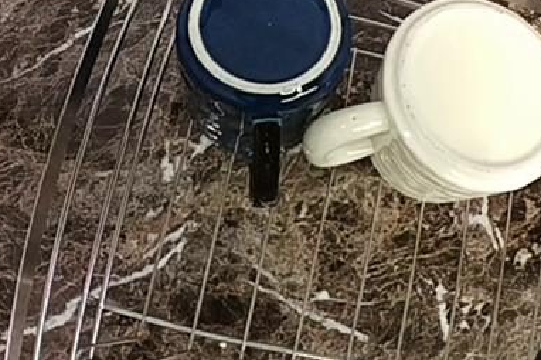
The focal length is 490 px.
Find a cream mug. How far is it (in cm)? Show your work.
Pixel: (463, 119)
Edge pixels: (383, 61), (523, 187)
Apparent size = √((523 − 383)² + (187 − 61)²) = 188 px
Physical size ≈ 8.9 cm
Distance = focal length × physical size / apparent size = 490 × 8.9 / 188 = 23.2 cm
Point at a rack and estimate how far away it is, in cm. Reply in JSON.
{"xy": [347, 325], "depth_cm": 29.2}
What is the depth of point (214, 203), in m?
0.304
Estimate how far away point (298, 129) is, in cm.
23.2
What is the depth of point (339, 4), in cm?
22.5
